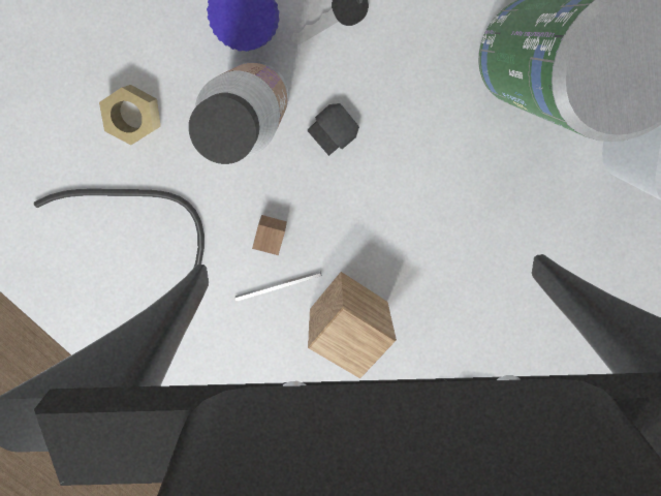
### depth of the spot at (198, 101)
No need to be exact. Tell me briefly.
It's about 0.24 m away.

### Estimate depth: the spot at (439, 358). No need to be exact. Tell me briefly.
Looks like 0.42 m.

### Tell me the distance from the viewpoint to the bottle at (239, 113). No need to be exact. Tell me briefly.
0.21 m or so.

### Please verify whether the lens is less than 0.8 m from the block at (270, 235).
Yes

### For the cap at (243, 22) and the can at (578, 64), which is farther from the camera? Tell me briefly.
The cap.

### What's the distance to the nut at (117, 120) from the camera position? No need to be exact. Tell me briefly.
I'd estimate 0.33 m.

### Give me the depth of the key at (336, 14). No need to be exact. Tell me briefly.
The camera is 0.31 m from the key at (336, 14).

